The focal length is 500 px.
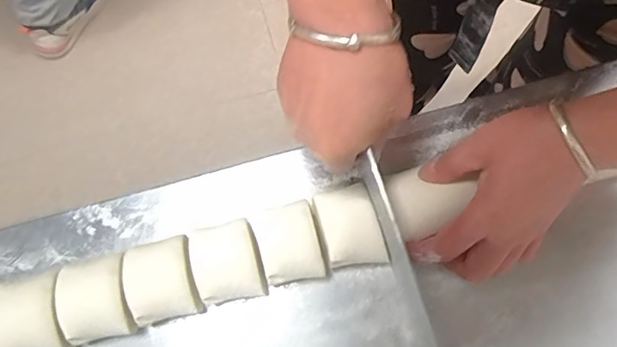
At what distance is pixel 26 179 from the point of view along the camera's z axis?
1.190m

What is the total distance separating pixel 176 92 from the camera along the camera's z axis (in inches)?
48.24

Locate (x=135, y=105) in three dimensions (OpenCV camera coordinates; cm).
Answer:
(-40.6, -16.2, 122.5)

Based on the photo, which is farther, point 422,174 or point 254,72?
point 254,72

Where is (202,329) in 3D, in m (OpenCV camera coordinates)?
(-0.074, 0.110, 0.367)

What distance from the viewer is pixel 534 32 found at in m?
0.619

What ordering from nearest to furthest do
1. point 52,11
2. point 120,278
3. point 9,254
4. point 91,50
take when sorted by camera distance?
point 120,278 → point 9,254 → point 52,11 → point 91,50

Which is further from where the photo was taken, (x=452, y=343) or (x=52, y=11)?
(x=52, y=11)

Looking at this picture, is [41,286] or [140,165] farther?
[140,165]

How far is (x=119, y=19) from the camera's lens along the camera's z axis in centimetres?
127.2

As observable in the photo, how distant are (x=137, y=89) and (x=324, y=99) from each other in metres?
1.046

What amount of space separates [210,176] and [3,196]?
98.7 cm

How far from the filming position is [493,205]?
1.008ft

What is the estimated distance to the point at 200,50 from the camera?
1.248 meters

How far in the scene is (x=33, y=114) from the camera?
1.236m

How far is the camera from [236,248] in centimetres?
35.9

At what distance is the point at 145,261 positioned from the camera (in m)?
0.354

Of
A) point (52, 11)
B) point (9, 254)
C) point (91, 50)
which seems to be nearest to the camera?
point (9, 254)

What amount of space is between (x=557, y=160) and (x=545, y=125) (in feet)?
0.074

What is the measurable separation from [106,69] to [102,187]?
0.968 ft

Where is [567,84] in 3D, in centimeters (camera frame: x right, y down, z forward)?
(21.5, -7.4, 40.0)

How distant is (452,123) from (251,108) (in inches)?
33.74

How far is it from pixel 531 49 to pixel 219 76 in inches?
30.68
